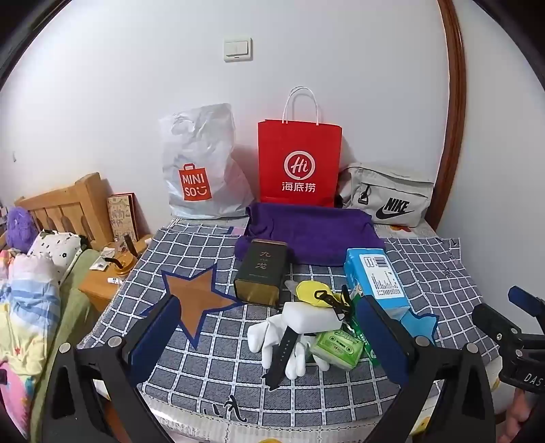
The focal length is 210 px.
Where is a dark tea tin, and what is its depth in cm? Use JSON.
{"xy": [261, 273], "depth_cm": 35.4}
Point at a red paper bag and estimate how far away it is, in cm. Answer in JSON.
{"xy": [300, 164], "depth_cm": 55.1}
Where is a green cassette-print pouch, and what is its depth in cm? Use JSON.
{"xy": [337, 348], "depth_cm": 26.3}
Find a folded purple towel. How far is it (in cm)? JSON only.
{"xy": [310, 232], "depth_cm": 56.0}
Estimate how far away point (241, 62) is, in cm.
47.9
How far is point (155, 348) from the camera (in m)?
0.073
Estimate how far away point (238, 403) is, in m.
0.219
